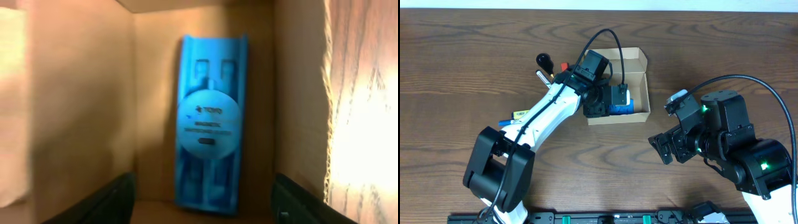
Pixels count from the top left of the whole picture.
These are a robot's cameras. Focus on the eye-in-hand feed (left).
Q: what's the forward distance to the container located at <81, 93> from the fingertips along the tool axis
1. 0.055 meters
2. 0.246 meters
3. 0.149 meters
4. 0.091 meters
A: 1.
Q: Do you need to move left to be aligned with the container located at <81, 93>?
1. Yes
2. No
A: 1.
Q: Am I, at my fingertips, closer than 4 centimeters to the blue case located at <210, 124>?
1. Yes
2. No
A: 2.
